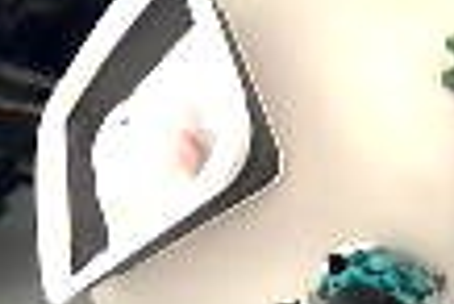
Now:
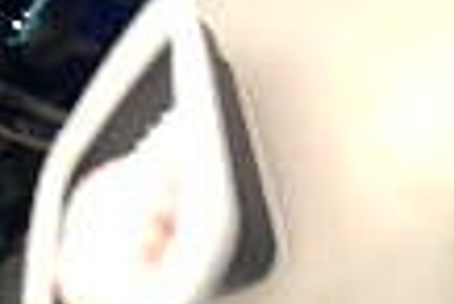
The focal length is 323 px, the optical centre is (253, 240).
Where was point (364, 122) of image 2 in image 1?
[342, 54]
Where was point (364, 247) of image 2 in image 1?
[347, 156]
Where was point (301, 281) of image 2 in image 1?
[295, 189]
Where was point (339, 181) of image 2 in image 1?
[323, 103]
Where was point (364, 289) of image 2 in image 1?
[349, 190]
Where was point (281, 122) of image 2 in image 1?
[268, 57]
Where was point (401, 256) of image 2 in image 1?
[378, 160]
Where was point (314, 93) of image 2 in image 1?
[297, 31]
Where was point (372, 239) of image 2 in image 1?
[353, 149]
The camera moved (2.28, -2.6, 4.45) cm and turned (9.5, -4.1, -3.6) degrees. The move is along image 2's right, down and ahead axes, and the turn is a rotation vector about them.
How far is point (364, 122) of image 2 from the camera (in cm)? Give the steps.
Same point in image 1: (342, 54)
Lens distortion: too large to triangulate
Estimated depth ≈ 22.6 cm
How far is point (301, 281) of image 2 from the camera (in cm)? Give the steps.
Same point in image 1: (295, 189)
Lens distortion: small
With the camera's turn undone = (295, 189) rotated by (-9.5, 4.1, 3.6) degrees = (320, 246)
Parallax in y = 246 - 281 = -35 px
Pixels from centre = 246 - 240 = 6 px
Depth = (focal length · move down - pixels from centre · move ahead) / parallax = (323 · (-2.6) - 6 · 4.45) / (-35) = (-839.8 - 26.7) / (-35) = -866.5 / (-35) = 24.8 cm
